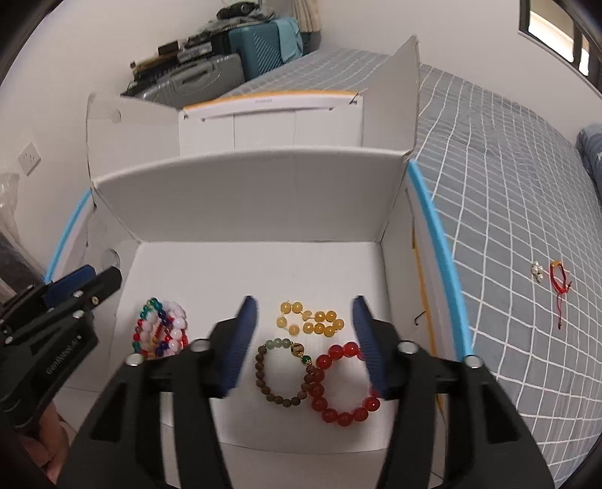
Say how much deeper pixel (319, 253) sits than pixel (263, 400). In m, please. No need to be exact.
0.08
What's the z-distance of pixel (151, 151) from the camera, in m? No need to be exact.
0.29
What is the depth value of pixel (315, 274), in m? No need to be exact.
0.24
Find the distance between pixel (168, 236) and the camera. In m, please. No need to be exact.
0.26
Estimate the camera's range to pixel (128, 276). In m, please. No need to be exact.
0.24
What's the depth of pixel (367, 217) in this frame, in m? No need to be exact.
0.22
